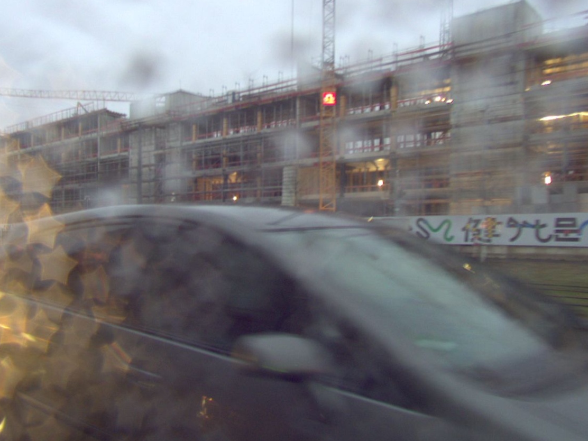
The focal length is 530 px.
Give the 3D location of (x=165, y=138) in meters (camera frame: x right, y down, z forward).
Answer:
(-17.14, -10.65, 68.84)

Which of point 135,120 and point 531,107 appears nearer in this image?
point 531,107

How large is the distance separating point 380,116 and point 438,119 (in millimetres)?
5344

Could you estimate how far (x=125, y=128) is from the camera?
71925 mm

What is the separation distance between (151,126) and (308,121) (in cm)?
2521

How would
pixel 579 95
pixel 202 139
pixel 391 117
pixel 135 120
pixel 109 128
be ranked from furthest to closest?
pixel 109 128 > pixel 135 120 > pixel 202 139 > pixel 391 117 > pixel 579 95

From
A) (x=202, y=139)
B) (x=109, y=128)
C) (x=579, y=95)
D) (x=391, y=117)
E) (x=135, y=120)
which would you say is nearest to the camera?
(x=579, y=95)

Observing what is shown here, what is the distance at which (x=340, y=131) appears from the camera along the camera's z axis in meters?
52.9

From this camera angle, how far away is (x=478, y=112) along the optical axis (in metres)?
45.3

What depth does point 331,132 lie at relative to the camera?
55.6 metres

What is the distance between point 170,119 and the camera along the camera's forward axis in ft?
218

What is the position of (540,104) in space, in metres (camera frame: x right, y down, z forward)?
(20.13, -9.28, 45.90)

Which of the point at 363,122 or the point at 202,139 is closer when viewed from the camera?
the point at 363,122

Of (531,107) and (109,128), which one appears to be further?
(109,128)

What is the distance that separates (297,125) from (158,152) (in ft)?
75.9

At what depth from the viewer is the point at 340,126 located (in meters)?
53.1

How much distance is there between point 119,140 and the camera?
7533cm

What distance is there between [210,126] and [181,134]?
5293 millimetres

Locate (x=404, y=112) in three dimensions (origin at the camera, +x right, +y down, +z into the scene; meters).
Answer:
(9.87, -9.45, 49.17)

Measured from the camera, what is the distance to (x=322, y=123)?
1974 inches

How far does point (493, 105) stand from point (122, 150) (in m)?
51.3

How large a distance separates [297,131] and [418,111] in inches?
519

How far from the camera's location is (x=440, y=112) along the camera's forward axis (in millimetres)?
48454
